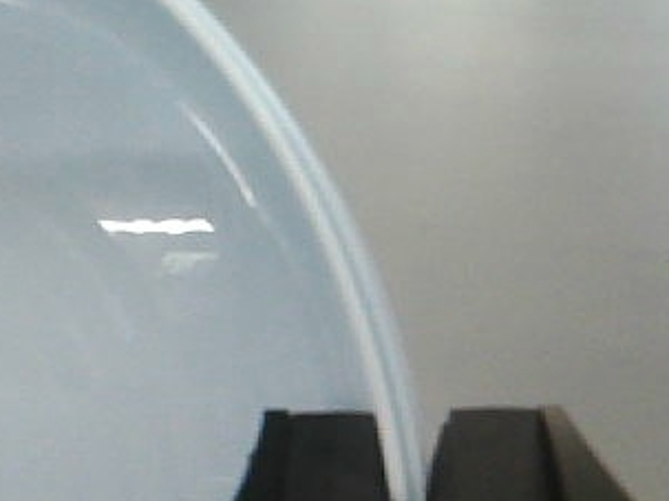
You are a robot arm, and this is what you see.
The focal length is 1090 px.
Of the surface at (x=98, y=393) and the surface at (x=531, y=58), the one farther from the camera is the surface at (x=531, y=58).
Of the surface at (x=436, y=321) and the surface at (x=422, y=166), the one farther from the camera is the surface at (x=422, y=166).
Of the surface at (x=133, y=65) and the surface at (x=599, y=16), the one farther from the camera is the surface at (x=599, y=16).
The distance of the surface at (x=133, y=65) from the surface at (x=383, y=151) is about 2.12 metres.
In camera coordinates, the surface at (x=383, y=151) has a depth of 2.26 metres.
